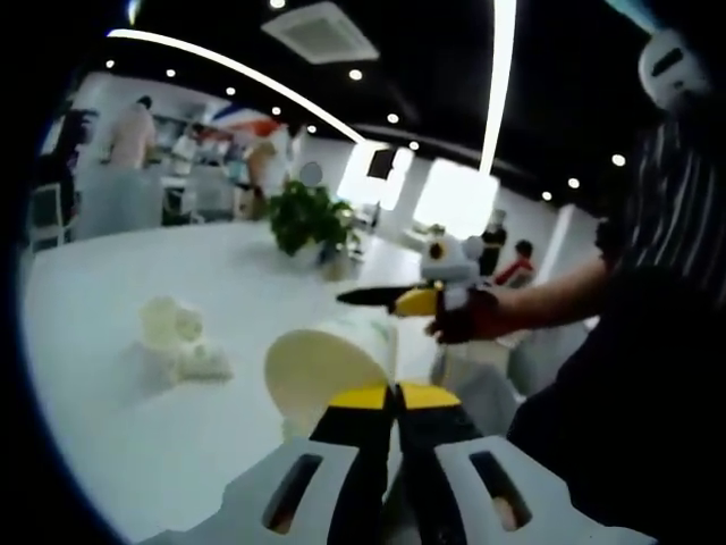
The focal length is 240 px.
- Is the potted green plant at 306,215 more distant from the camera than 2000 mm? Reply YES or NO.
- NO.
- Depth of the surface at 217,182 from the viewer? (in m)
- Depth: 2.004 m.
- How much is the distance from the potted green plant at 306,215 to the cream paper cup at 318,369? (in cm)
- approx 71.5 cm
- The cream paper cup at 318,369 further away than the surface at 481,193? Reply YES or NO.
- NO.
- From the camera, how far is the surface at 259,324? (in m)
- Roughly 0.476 m.
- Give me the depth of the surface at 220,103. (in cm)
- Roughly 305.7 cm.
